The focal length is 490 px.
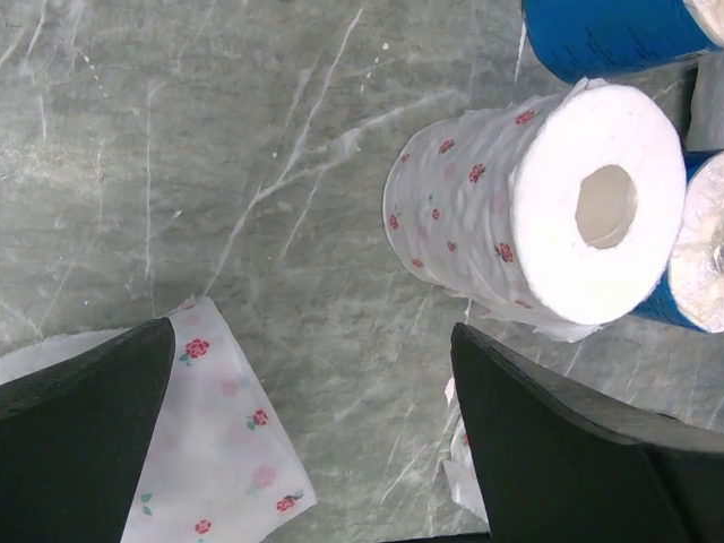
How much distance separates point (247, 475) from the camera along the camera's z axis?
175 millimetres

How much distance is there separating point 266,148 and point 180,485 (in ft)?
0.580

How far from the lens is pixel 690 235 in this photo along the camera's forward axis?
276 millimetres

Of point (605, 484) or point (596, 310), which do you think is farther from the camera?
point (596, 310)

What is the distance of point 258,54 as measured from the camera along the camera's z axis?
0.852ft

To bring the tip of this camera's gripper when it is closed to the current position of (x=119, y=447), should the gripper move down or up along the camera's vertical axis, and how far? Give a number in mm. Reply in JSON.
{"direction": "down", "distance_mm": 22}

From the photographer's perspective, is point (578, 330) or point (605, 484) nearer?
point (605, 484)

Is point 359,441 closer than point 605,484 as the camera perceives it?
No

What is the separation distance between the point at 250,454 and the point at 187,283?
0.117m

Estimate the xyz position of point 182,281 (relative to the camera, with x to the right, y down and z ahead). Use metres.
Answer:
(-0.097, 0.005, 0.258)

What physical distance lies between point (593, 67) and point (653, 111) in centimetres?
11.6

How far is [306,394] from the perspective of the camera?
300mm

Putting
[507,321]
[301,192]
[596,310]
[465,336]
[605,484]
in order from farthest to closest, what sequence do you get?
[507,321] > [301,192] > [596,310] > [465,336] > [605,484]

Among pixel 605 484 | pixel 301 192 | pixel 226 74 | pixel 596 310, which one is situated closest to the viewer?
pixel 605 484

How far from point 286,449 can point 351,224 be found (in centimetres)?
15.3

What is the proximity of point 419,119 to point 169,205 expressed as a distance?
0.161 meters

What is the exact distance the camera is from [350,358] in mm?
310

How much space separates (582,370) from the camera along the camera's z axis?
410 mm

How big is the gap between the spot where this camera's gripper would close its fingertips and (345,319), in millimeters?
157

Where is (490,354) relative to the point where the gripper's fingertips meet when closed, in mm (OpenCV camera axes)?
(46, 1, -30)

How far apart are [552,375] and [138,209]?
0.215m

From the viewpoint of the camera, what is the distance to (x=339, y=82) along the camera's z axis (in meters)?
0.282

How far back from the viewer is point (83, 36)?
222 mm

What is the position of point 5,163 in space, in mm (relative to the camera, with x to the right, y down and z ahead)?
(-166, -50, 214)

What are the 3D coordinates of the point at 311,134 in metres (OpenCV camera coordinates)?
(-0.029, -0.079, 0.279)

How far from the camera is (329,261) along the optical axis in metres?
0.295

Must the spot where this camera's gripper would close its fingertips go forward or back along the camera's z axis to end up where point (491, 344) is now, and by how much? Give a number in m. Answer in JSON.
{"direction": "back", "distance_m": 0.024}
